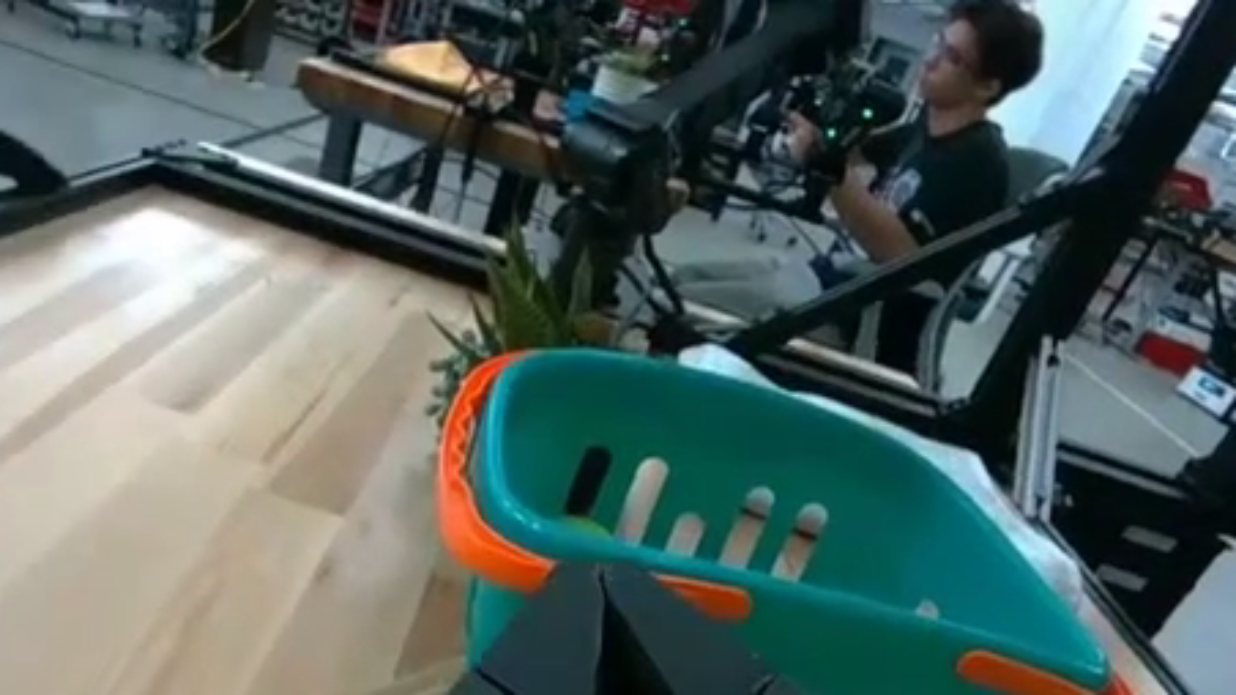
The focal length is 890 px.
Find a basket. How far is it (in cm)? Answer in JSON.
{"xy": [911, 622], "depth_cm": 24.8}
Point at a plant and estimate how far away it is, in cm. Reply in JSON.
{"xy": [529, 321], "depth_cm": 41.4}
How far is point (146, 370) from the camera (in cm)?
45.6
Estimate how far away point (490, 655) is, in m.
0.078
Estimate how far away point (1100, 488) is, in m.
0.774
